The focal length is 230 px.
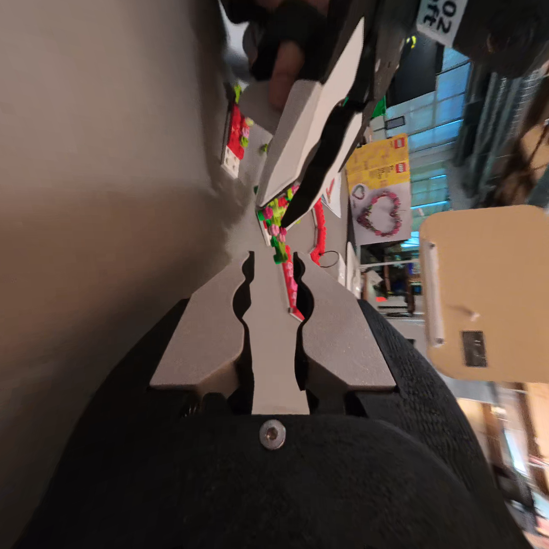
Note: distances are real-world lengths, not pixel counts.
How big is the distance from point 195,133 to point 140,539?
0.569ft

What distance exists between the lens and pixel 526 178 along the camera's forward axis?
448.2 cm

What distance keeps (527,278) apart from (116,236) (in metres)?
0.659

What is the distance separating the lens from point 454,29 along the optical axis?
0.453 feet

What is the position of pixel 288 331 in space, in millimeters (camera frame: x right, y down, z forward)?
(15, 60, 244)

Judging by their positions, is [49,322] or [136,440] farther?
[49,322]

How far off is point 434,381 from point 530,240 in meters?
0.607

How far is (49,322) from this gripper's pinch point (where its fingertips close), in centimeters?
11.1

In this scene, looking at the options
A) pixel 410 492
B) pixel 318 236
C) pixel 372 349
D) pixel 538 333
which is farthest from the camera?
pixel 538 333

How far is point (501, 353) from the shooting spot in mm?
444

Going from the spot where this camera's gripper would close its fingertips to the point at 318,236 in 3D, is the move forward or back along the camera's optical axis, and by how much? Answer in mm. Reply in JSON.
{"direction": "forward", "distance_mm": 184}

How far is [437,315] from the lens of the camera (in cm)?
45.3

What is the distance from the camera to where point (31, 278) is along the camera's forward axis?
0.076 m

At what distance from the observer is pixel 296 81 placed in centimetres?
11.5

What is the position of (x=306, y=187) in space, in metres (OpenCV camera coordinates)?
(0.023, -0.063, 0.167)

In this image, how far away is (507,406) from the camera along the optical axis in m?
4.888

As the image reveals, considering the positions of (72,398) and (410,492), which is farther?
(72,398)

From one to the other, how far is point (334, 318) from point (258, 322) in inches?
4.65

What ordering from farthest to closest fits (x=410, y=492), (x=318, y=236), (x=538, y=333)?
(x=538, y=333), (x=318, y=236), (x=410, y=492)

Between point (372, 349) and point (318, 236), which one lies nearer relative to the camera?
point (372, 349)

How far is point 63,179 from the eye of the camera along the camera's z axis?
0.086m

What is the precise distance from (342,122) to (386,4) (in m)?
0.053

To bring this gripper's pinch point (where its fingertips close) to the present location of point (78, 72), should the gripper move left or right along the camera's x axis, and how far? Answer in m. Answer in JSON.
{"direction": "left", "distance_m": 0.078}

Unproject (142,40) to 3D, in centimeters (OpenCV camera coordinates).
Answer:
(-6.8, -12.0, 11.8)

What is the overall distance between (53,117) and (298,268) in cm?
11.4

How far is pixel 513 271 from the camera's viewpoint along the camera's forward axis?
1.486 ft

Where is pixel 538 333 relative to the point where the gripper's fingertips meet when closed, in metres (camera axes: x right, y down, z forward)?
(0.500, 0.125, 0.282)
